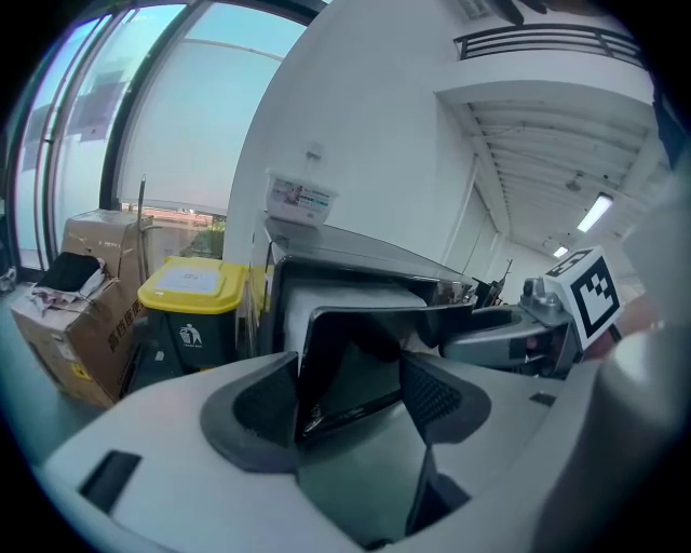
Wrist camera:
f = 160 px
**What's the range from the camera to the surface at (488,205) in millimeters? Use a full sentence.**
Relative to the camera, the surface at (488,205) sits at a depth of 2683 mm.

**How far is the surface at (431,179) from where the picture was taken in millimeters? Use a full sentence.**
Seen from the camera, the surface at (431,179) lies at a depth of 1326 mm.

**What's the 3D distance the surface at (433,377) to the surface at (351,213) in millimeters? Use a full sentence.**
The surface at (433,377) and the surface at (351,213) sit about 1095 mm from each other.

